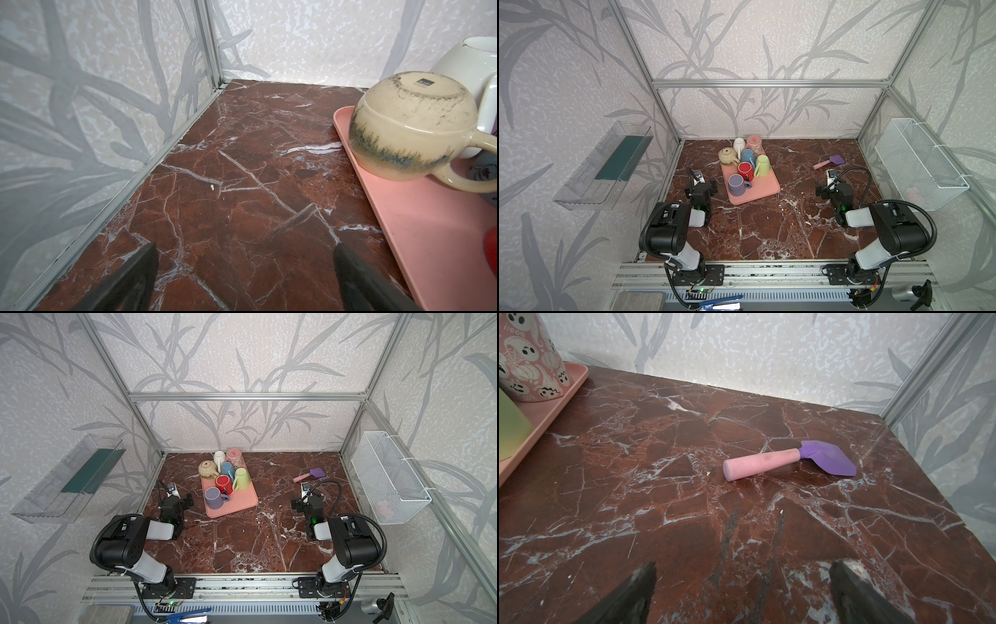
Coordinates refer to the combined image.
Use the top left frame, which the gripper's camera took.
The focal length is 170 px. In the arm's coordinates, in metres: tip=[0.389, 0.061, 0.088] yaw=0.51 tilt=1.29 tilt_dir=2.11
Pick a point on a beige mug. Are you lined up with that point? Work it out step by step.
Beige mug: pixel (409, 126)
Going straight down, the gripper lands at: (254, 292)
Offset right in the image ≈ 0.147 m
Offset up in the image ≈ 0.094 m
Image right, in the arm's axes = (cos(yaw), sin(yaw)) = (cos(0.51), sin(0.51)) = (0.873, 0.488)
Image up, in the arm's axes = (-sin(yaw), cos(yaw)) = (-0.488, 0.873)
Move = offset right × image right + offset up × image up = 0.147 × (0.873, 0.488) + 0.094 × (-0.488, 0.873) = (0.082, 0.154) m
Goal = tip + move = (0.389, 0.061) + (0.082, 0.154) = (0.471, 0.215) m
Distance to move = √(0.082² + 0.154²) = 0.174 m
Lined up (within 0.02 m)? 0.174 ≥ 0.02, so no
